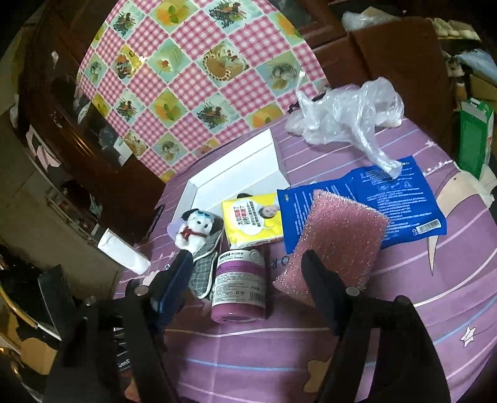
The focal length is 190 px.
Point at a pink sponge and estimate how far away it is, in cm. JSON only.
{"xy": [345, 231], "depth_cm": 15.0}
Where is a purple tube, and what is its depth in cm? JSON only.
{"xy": [239, 300], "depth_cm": 15.9}
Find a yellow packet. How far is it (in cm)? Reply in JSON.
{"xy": [252, 220], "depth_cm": 20.9}
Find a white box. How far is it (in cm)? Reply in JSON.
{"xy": [252, 168], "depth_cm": 41.8}
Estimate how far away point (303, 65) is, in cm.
41.1
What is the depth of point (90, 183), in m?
0.918
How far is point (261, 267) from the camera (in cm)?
19.6
